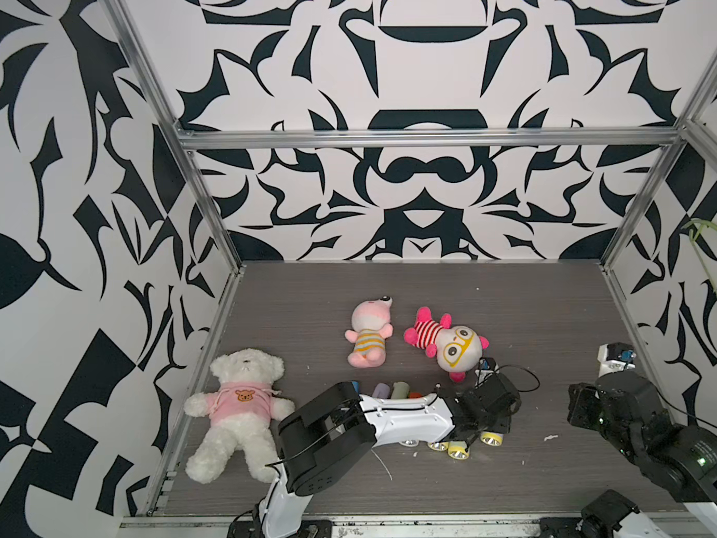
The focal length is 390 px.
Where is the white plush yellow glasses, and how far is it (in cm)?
(457, 349), 94.3 cm
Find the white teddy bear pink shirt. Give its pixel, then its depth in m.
(241, 411), 0.839 m
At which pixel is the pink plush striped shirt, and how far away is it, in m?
(371, 319), 1.006 m
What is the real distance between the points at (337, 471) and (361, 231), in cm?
81.8
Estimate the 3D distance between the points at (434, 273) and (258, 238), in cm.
54.7
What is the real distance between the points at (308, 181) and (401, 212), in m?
0.268
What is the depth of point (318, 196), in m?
1.085
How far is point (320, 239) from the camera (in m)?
1.202
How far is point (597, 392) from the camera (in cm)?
53.3
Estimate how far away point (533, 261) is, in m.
1.271
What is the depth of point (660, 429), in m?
0.507
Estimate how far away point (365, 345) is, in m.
0.967
